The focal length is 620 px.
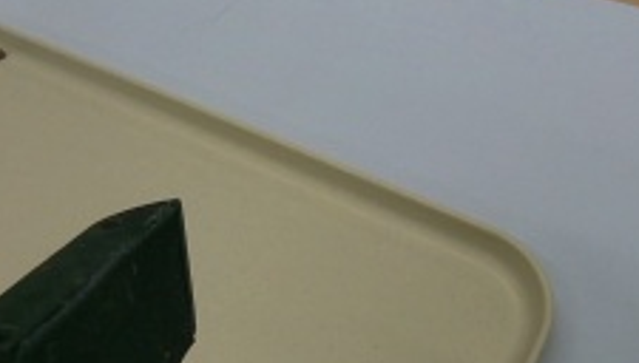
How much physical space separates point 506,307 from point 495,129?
10.0 centimetres

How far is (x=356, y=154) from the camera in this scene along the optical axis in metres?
0.28

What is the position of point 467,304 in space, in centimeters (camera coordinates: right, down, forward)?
(5.2, 4.4, 21.3)

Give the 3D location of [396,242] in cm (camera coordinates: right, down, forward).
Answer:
(3.0, 2.3, 23.6)

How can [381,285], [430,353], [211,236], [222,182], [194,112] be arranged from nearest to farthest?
[430,353] → [381,285] → [211,236] → [222,182] → [194,112]

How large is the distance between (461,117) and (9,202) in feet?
0.65

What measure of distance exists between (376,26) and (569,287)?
0.639 feet

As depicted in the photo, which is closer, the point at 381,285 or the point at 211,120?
the point at 381,285

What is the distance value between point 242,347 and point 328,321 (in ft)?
0.10

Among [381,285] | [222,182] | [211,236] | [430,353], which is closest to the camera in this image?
[430,353]

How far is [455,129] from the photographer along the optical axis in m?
0.28

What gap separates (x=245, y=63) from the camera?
335mm

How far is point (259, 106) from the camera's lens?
307mm

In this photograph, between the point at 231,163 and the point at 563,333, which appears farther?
the point at 231,163

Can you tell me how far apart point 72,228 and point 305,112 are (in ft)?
0.37

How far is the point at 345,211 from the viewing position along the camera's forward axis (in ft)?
0.82

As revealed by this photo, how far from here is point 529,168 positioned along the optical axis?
260 millimetres

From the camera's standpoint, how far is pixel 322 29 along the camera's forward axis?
13.91 inches

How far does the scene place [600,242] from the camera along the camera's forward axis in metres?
0.23

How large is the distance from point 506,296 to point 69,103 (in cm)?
22.7

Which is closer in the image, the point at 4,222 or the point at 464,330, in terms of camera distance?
the point at 464,330

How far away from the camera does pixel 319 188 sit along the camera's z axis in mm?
259

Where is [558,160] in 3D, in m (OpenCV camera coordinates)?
(0.106, -0.009, 0.262)
